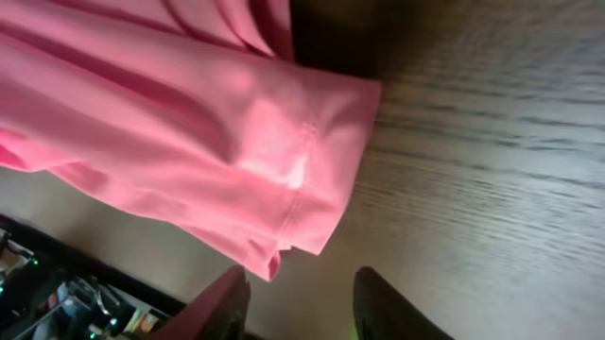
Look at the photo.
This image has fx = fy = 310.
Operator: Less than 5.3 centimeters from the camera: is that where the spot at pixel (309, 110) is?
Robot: no
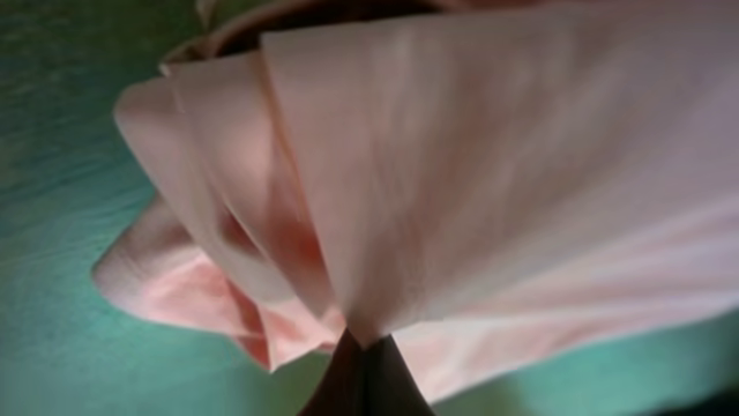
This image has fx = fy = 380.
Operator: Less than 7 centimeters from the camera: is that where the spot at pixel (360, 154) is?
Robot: no
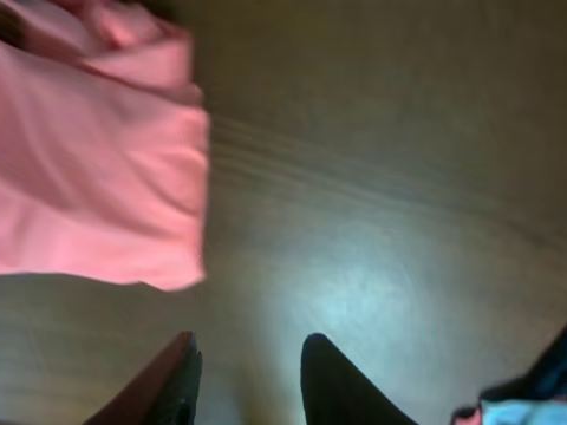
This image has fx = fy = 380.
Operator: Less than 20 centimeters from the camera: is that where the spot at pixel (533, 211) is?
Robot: no
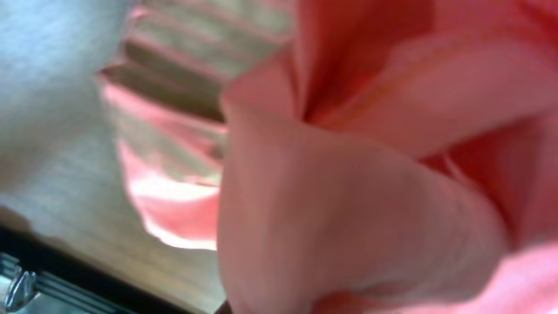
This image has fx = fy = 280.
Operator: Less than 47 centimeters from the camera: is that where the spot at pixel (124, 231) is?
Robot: yes
